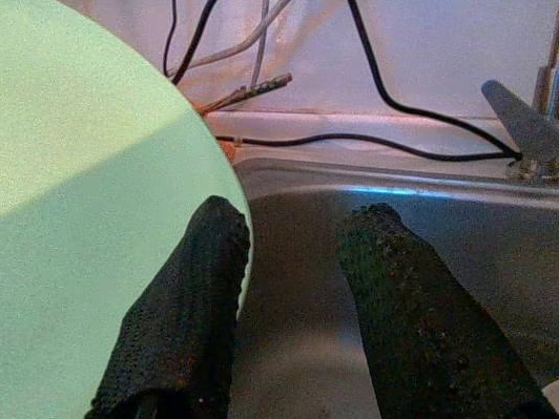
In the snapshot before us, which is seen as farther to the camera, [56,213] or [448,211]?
[448,211]

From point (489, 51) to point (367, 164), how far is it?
14.6 cm

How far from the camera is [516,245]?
1.074 feet

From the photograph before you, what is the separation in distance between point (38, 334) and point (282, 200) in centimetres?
25.1

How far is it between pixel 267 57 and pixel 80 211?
331mm

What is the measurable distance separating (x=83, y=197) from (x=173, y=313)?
5.06 inches

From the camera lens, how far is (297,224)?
37.0 centimetres

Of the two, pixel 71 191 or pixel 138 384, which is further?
pixel 71 191

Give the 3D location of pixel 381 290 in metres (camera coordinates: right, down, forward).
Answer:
(0.019, 0.015, 0.080)

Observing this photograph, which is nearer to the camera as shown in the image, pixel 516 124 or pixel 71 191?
pixel 71 191

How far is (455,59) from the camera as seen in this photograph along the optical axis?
1.271ft

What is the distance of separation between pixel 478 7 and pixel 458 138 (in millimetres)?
115

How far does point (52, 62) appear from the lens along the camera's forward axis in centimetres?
18.8

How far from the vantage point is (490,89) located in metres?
0.310

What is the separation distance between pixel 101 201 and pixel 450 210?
0.876 ft

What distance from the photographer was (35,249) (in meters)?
0.150

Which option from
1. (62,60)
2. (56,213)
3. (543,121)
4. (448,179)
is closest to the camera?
(56,213)

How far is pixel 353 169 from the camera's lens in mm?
388

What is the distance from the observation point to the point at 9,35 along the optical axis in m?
0.183

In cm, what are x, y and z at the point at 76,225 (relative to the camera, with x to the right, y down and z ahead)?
(-8.1, 0.6, 16.5)

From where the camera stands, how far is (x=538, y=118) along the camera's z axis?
11.91 inches

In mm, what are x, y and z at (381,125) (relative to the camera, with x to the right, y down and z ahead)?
(104, -86, 427)

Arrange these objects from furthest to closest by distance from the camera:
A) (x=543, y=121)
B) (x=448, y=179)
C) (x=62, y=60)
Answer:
(x=448, y=179), (x=543, y=121), (x=62, y=60)
